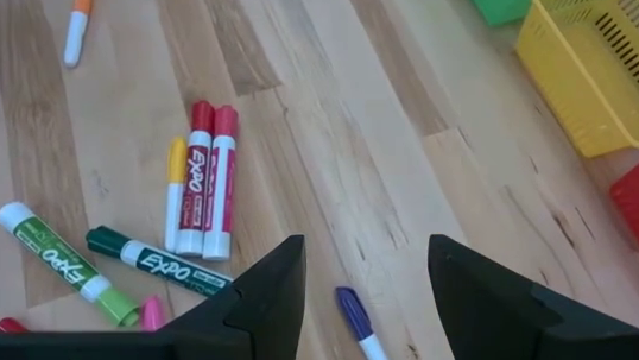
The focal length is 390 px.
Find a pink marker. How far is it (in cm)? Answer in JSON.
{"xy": [219, 202], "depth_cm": 27.7}
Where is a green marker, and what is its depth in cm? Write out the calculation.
Location: (18, 220)
Edge pixels: (4, 207), (135, 324)
Apparent size = sqrt((135 - 4)**2 + (324 - 207)**2) = 176 px
Real size ~ 12.3 cm
Distance from the camera = focal length * real size / apparent size = 390 * 12.3 / 176 = 27.3 cm
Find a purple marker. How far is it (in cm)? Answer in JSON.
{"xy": [348, 302], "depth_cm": 26.7}
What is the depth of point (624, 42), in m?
0.359
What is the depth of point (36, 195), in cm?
28.3
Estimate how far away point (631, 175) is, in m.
0.293
